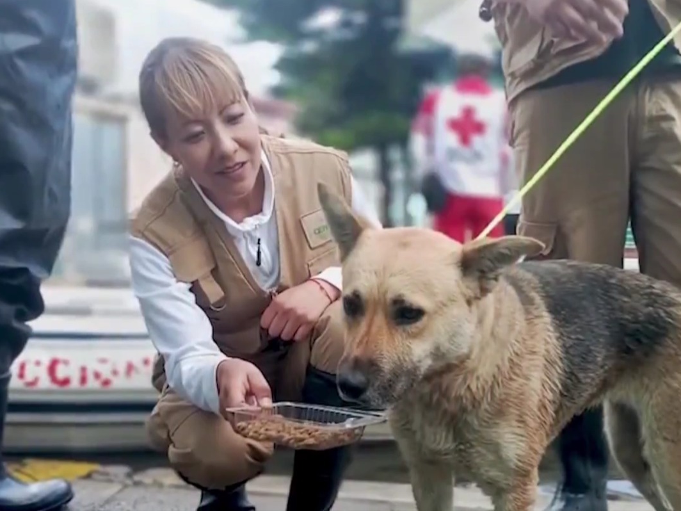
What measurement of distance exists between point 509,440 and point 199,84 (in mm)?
902

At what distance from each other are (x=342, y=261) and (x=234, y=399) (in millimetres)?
324

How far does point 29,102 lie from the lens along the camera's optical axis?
81.7 inches

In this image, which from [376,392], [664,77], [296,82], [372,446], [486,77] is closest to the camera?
[376,392]

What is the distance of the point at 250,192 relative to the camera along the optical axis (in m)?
2.02

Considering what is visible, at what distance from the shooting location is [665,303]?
1849 mm

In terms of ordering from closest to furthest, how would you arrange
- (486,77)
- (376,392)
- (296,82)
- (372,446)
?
(376,392)
(372,446)
(486,77)
(296,82)

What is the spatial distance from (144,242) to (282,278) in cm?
30

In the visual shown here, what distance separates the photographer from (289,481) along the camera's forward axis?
2.92 meters

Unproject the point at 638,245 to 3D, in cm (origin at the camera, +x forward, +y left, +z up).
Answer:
(201, -63, 2)

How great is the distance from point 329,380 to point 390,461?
1124 mm

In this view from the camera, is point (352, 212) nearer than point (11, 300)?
Yes

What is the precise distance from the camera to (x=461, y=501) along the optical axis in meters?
2.48

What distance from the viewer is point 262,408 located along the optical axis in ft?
5.90

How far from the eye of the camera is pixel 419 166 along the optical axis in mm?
5256

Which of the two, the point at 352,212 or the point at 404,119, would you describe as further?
the point at 404,119

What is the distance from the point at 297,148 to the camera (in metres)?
2.13

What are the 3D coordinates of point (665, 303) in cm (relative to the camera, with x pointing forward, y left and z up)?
(185, -63, -9)

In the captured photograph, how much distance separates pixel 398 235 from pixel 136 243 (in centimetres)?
60

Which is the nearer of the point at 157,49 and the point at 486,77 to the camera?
the point at 157,49

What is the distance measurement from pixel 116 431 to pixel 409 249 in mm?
2049

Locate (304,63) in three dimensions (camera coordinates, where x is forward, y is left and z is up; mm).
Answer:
(6270, 232, 1253)

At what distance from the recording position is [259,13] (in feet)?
19.6
